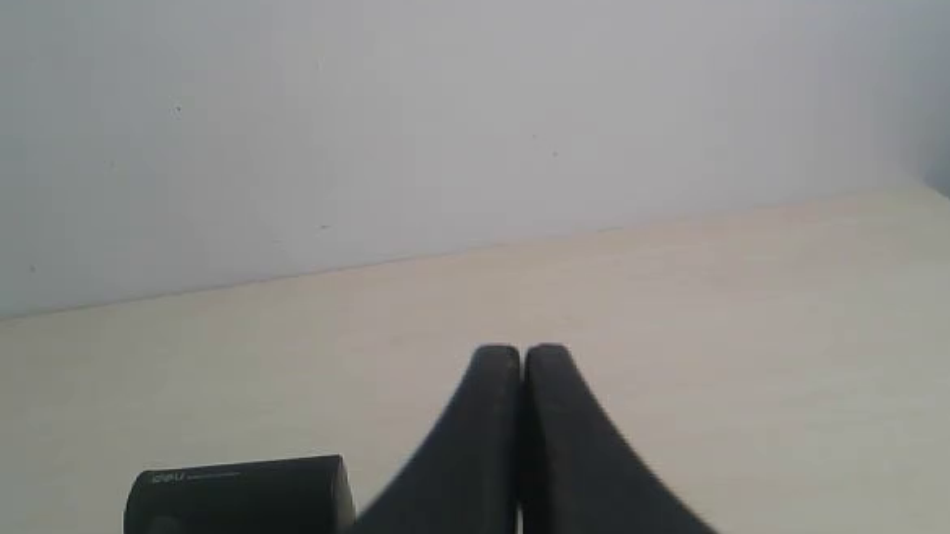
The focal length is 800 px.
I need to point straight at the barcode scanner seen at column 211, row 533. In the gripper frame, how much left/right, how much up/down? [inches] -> Move the gripper 5.2in to the left and 7.6in down.
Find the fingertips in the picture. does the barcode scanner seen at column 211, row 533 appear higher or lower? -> The barcode scanner seen at column 211, row 533 is lower in the picture.
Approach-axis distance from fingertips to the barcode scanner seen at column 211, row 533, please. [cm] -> Looks like 17.7cm.
